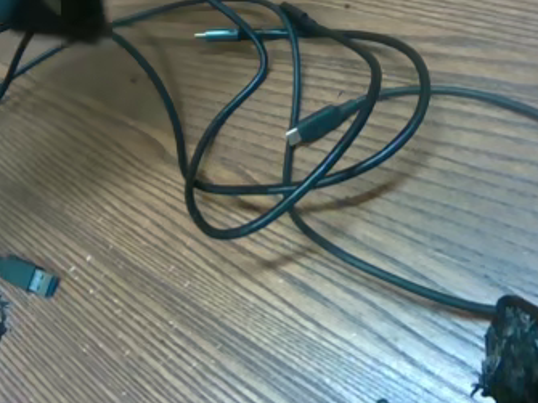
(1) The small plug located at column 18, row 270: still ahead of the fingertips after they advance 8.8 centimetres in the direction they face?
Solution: Yes.
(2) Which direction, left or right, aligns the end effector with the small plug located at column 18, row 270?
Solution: left
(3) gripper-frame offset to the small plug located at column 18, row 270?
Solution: Left 12.7 centimetres, down 12.8 centimetres and forward 16.6 centimetres.
